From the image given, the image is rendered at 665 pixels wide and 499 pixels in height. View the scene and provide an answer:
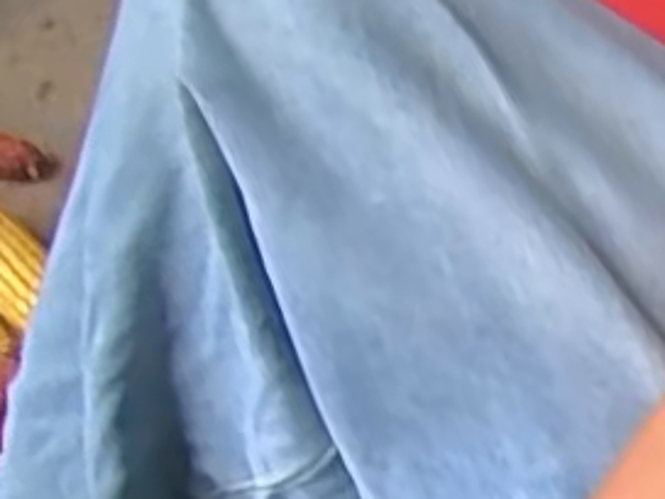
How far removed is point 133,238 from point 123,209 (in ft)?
0.037

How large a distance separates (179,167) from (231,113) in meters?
0.062

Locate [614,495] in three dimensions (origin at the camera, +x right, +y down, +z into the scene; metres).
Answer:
(0.067, 0.058, 0.341)

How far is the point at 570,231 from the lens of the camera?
0.354 metres

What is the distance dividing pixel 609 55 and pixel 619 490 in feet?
0.364

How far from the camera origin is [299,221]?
0.377 metres

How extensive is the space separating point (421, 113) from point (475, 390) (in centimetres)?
7.7

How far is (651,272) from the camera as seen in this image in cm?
36.2

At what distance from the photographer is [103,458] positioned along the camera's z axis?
503 mm

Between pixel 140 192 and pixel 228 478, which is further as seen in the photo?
pixel 228 478

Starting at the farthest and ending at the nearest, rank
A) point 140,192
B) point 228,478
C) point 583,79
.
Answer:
point 228,478 > point 140,192 > point 583,79

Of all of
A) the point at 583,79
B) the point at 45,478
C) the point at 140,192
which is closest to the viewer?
the point at 583,79

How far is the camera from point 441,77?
35.8cm

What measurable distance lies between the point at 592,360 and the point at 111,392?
18.8 centimetres

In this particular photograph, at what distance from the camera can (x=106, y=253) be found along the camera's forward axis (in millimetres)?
455

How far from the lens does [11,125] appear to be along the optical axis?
98.7 centimetres

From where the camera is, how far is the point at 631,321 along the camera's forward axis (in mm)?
356

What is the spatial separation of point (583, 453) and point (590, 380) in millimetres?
21

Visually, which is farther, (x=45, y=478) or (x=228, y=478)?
(x=45, y=478)

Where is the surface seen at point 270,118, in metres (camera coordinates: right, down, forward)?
(-0.017, -0.035, 0.372)

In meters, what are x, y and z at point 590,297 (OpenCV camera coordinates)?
(0.065, 0.012, 0.357)

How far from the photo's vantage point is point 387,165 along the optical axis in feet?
1.201

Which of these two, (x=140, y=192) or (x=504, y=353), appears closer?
(x=504, y=353)
